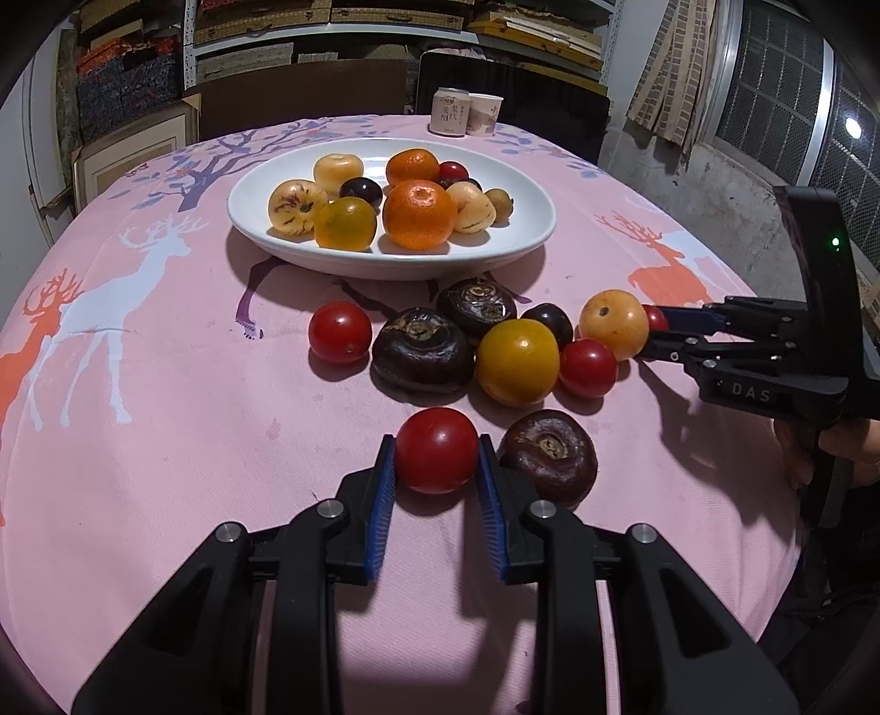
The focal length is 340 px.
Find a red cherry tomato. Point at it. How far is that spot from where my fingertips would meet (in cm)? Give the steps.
Where the fingertips would meet: pixel (434, 450), depth ~ 13.1 cm
Red cherry tomato: pixel (436, 450), depth ~ 10.4 cm
Ahead = object depth - fingertip depth = 10.4 - 13.1 = -2.7 cm
Right of the fingertips ~ 0.1 cm
Down from the fingertips ~ -0.7 cm
Total distance = sqrt(ahead**2 + right**2 + down**2) = sqrt((-2.7)**2 + 0.1**2 + (-0.7)**2) = 2.8 cm
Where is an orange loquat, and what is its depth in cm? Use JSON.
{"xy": [614, 323], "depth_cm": 16.3}
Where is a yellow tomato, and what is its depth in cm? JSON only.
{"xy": [517, 362], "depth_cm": 13.1}
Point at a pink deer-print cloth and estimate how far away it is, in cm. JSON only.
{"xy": [165, 385], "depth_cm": 12.9}
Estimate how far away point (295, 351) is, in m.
0.158
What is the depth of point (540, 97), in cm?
111.3
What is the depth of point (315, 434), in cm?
13.1
